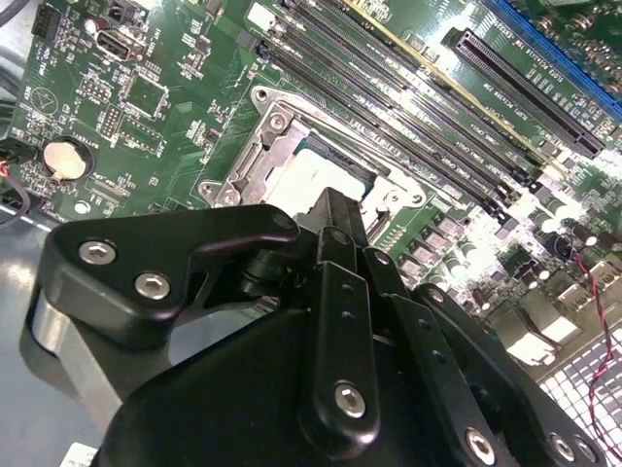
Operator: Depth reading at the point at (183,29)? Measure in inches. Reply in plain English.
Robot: Roughly 6.6 inches.
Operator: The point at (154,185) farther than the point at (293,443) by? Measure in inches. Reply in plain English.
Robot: It's 5.6 inches farther away.
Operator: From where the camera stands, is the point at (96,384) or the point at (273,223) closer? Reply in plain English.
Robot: It's the point at (96,384).
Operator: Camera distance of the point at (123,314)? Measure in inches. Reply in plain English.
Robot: Somewhere near 2.5 inches.
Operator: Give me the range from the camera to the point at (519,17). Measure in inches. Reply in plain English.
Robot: Its depth is about 6.1 inches.
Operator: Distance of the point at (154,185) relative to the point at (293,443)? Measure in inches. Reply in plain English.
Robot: Estimated: 6.8 inches.
